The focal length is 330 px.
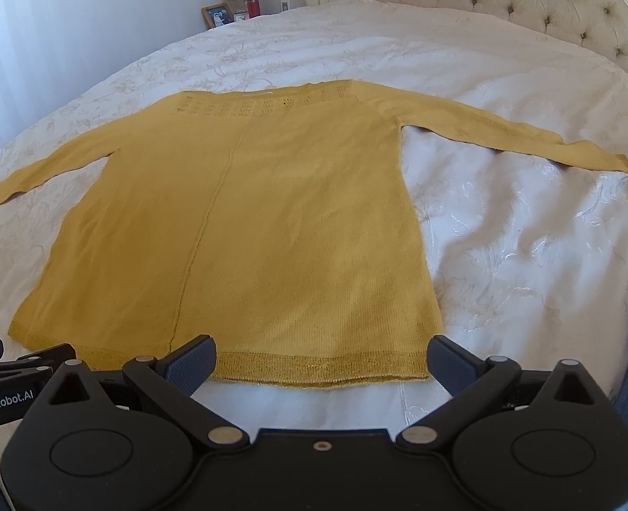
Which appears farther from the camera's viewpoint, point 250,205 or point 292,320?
point 250,205

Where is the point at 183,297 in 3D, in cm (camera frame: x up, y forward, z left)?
(-3.2, 24.1, 10.1)

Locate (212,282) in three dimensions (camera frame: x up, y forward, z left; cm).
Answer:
(-2.1, 24.6, 7.8)

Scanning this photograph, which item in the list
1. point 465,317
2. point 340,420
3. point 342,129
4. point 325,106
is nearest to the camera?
point 340,420

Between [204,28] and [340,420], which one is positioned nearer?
[340,420]

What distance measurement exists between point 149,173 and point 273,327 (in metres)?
0.27

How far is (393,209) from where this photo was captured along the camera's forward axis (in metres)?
0.28

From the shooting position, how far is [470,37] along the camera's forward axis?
2.243 feet

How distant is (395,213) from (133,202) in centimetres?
27.6

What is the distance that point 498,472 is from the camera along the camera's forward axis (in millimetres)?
40

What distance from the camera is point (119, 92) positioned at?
60.8 centimetres

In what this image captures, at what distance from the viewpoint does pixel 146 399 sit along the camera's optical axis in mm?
69

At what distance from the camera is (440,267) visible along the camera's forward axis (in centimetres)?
24.6

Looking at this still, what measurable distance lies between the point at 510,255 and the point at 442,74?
45.6 cm

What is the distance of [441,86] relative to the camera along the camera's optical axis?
49.5 cm

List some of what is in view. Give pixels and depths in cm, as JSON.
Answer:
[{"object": "tufted headboard", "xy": [497, 13], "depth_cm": 87.7}, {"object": "red container", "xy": [253, 5], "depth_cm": 120.8}]

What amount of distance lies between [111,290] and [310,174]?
0.22 meters

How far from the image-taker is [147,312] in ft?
0.77
